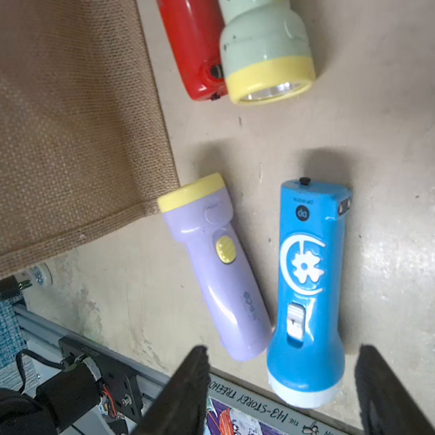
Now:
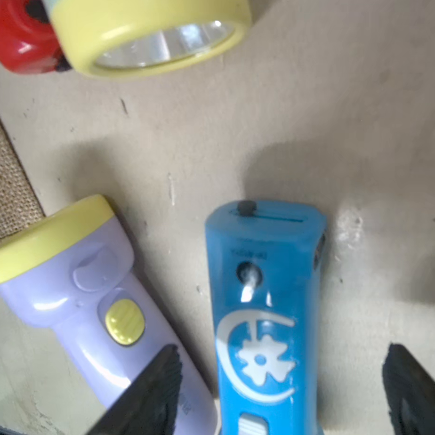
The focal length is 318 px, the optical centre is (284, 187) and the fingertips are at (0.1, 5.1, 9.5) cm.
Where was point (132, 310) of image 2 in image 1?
[231, 243]
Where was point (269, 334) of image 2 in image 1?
[310, 250]
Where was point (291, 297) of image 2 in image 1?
[325, 228]
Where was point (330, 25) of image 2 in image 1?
[357, 81]
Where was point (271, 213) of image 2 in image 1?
[319, 185]
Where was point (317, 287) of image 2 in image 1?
[343, 233]
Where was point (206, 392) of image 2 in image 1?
[266, 314]
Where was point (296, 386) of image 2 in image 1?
[324, 287]
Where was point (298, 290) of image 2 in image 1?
[329, 224]
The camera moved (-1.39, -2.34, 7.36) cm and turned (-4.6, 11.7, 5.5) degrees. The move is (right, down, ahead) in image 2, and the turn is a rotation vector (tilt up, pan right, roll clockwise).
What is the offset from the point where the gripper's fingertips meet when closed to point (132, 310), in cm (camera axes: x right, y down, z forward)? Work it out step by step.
In image 1: (231, 243)
Lens distortion: small
With the camera's turn undone = (231, 243) rotated by (4.6, -11.7, -5.5) degrees = (167, 228)
Parallax in y = 228 − 310 = -82 px
Pixels from centre = 228 − 187 = 41 px
Depth = (focal length × move down − pixels from centre × move ahead) ÷ parallax = (318 × (-2.34) − 41 × 7.36) ÷ (-82) = (-744.12 − 301.76) ÷ (-82) = -1045.88 ÷ (-82) = 12.8 cm
Right of the camera ≈ -6.1 cm
Down from the camera ≈ 4.6 cm
From the fingertips = (right, down, depth) − fingertips = (-6.1, 4.6, 12.8) − (0.1, 5.1, 9.5) = (-6.2, -0.5, 3.3) cm
Between the fingers? no
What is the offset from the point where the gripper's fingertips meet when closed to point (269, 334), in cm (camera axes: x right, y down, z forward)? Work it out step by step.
In image 1: (310, 250)
Lens distortion: small
With the camera's turn undone = (310, 250) rotated by (4.6, -11.7, -5.5) degrees = (250, 224)
Parallax in y = 224 − 334 = -110 px
Pixels from centre = 224 − 187 = 37 px
Depth = (focal length × move down − pixels from centre × move ahead) ÷ parallax = (318 × (-2.34) − 37 × 7.36) ÷ (-110) = (-744.12 − 272.32) ÷ (-110) = -1016.44 ÷ (-110) = 9.2 cm
Right of the camera ≈ -0.4 cm
Down from the camera ≈ 4.0 cm
From the fingertips = (right, down, depth) − fingertips = (-0.4, 4.0, 9.2) − (0.1, 5.1, 9.5) = (-0.5, -1.1, -0.3) cm
Between the fingers? maybe
